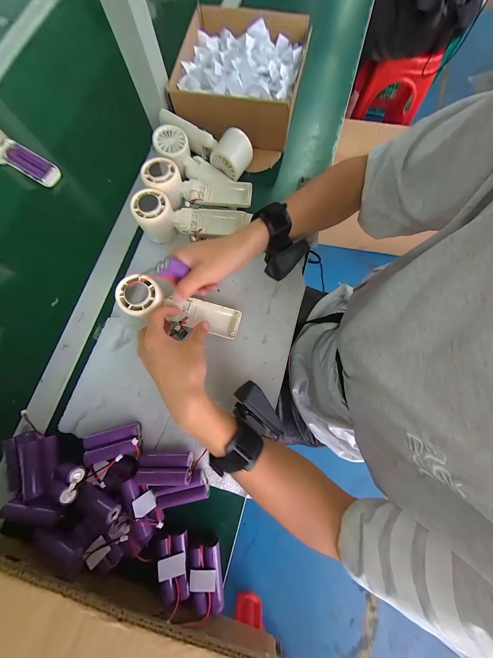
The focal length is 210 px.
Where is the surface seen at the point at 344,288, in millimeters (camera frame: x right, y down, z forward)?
(238, -98, 503)

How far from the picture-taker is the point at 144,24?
0.905 ft

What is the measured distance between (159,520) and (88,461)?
0.379 ft

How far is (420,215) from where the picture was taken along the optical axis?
0.798 ft

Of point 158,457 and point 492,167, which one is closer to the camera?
point 492,167

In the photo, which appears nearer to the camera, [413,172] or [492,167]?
[492,167]

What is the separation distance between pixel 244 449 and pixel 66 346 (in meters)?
0.313

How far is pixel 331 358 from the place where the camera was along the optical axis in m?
0.381

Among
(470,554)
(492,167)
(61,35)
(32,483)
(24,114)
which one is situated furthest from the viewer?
(24,114)

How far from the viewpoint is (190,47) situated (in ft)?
1.359

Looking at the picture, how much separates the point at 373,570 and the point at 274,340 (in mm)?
239

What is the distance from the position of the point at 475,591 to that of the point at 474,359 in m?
0.146

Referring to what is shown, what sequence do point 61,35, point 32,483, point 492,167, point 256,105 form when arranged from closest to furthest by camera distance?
point 492,167 → point 32,483 → point 256,105 → point 61,35

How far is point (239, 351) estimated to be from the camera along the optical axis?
309 millimetres

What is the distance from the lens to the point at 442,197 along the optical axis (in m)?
0.217

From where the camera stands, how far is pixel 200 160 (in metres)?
0.349

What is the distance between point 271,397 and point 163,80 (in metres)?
0.516

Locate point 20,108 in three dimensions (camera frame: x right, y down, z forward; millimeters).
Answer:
(-514, -502, 474)

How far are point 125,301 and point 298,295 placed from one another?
9.65 inches

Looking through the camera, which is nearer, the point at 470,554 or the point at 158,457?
the point at 470,554

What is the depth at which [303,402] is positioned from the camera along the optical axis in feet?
1.479

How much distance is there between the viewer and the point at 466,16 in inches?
30.03

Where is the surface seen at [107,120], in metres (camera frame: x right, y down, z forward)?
(-0.346, -0.517, 0.518)
